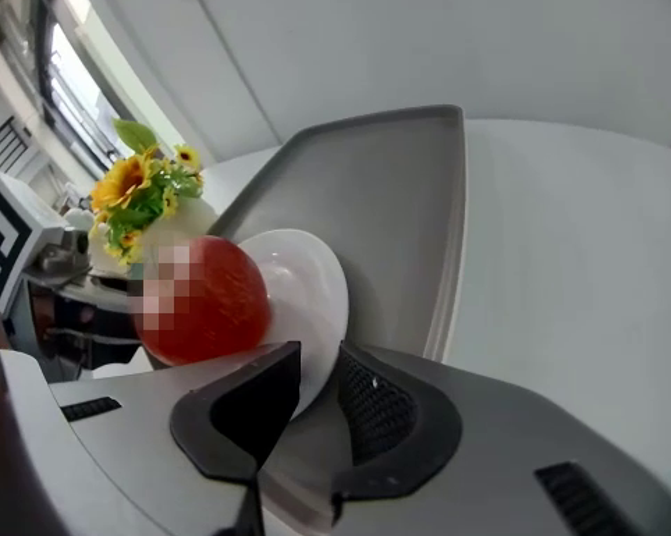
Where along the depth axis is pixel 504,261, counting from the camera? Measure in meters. Approx. 0.129 meters
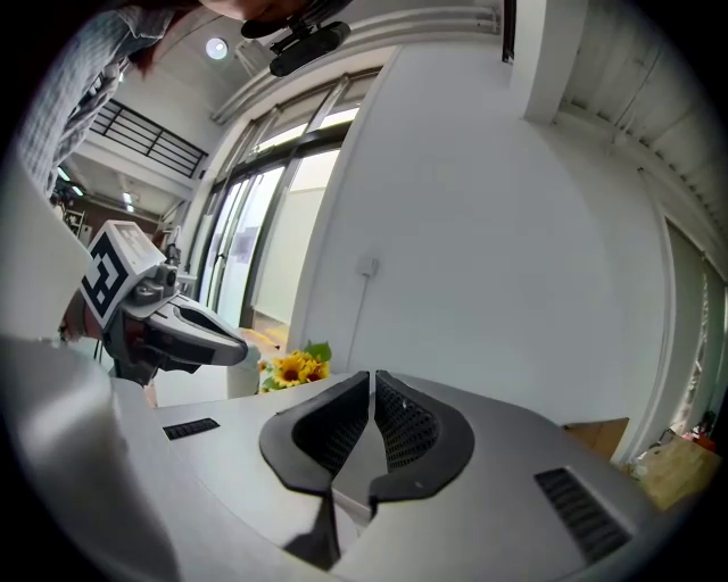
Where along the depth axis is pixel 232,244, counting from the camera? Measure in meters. Approx. 1.823 meters
